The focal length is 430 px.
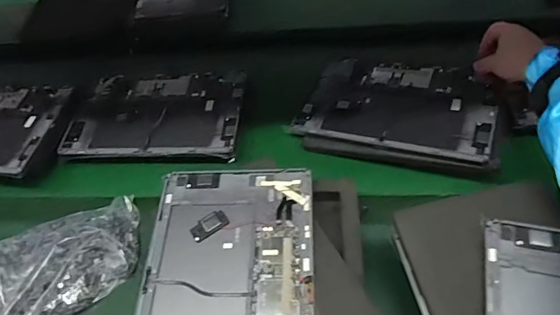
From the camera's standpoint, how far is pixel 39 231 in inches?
20.78

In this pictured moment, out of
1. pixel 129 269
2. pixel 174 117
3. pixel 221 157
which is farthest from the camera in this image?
pixel 174 117

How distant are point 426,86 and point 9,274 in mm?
573

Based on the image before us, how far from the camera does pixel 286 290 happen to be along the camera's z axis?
403mm

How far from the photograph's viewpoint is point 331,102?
0.610 m

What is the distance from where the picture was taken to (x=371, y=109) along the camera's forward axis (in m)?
0.587

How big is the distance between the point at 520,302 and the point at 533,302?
10 millimetres

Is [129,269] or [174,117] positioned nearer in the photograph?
[129,269]

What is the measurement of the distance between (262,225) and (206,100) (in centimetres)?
25.5

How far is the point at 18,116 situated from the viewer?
622 mm

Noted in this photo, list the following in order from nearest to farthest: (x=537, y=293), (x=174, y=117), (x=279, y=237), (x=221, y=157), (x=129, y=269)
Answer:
(x=537, y=293) < (x=279, y=237) < (x=129, y=269) < (x=221, y=157) < (x=174, y=117)

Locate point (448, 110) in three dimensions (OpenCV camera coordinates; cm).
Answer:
(22.0, -6.1, 55.6)

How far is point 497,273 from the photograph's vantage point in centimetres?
35.9

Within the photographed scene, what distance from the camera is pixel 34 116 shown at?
0.614 meters

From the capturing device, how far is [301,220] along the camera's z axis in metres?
0.444

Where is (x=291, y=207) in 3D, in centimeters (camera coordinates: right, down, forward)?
(1.2, 5.3, 45.5)

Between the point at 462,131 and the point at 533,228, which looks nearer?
the point at 533,228

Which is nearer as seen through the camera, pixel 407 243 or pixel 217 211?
pixel 407 243

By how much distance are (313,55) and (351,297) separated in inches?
15.46

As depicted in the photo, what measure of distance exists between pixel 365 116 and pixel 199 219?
268 millimetres

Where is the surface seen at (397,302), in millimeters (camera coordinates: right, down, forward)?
(124, 153, 449)

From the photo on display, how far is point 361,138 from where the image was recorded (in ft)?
1.832
